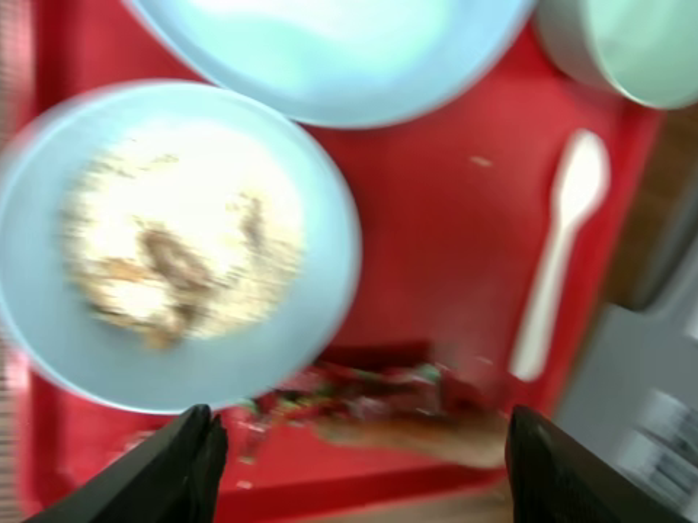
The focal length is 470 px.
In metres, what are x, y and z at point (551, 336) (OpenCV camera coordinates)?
(0.132, 0.049, 0.302)

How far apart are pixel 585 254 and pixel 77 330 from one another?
0.272 m

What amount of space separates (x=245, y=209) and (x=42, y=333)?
0.083m

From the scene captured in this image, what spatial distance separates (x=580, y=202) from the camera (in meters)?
0.269

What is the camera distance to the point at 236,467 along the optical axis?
0.842 feet

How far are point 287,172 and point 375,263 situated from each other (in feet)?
0.236

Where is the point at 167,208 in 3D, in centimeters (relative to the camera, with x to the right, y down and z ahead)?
(-7.0, -2.1, 18.5)

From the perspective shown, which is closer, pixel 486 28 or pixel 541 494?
pixel 541 494

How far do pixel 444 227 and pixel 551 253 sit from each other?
7.9 cm

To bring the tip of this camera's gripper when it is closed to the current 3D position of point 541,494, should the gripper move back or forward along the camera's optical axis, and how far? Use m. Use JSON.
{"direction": "back", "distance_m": 0.019}

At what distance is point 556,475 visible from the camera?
69 mm

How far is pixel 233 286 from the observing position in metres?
0.207

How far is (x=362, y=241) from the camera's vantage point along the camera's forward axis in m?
0.237

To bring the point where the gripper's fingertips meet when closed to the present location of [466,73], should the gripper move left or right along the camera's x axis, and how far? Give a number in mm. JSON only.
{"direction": "right", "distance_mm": 49}

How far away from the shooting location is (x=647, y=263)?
322 mm

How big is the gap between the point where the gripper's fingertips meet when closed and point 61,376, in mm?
120

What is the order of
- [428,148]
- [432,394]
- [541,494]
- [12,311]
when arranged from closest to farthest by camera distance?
[541,494], [12,311], [428,148], [432,394]

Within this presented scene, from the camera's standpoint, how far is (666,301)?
29.4 cm

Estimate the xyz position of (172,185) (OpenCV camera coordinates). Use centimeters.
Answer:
(-6.8, -3.0, 18.5)

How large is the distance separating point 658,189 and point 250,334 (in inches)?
10.81

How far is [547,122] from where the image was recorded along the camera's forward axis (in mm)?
251

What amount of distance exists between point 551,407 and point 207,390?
0.867 ft

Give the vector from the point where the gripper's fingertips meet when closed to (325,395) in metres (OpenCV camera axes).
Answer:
(-0.015, 0.036, 0.151)

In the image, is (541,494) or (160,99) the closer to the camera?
(541,494)

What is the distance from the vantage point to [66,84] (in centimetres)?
17.3

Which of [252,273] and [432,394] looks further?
[432,394]

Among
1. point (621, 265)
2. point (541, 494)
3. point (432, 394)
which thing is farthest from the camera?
point (621, 265)
